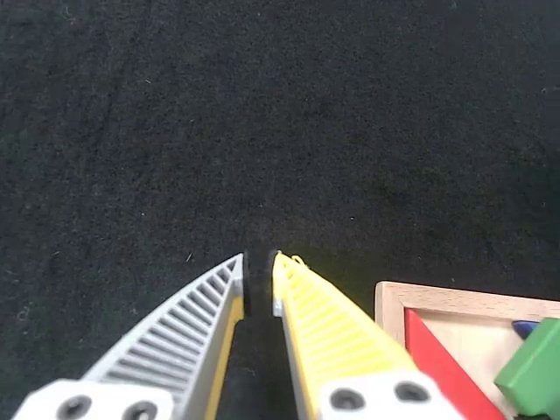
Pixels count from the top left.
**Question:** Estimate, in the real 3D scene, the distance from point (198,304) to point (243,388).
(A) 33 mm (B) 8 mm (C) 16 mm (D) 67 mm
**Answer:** D

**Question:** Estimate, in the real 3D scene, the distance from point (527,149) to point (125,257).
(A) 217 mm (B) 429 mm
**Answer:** A

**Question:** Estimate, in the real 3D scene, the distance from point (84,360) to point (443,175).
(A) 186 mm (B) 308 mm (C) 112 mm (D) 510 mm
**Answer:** A

